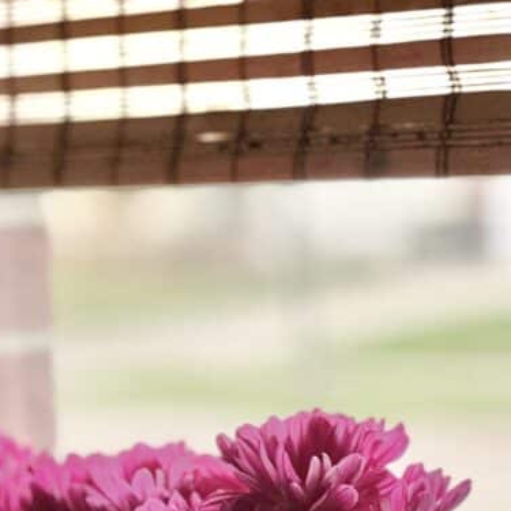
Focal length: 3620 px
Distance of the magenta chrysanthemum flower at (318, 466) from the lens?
That's 1.21 meters.

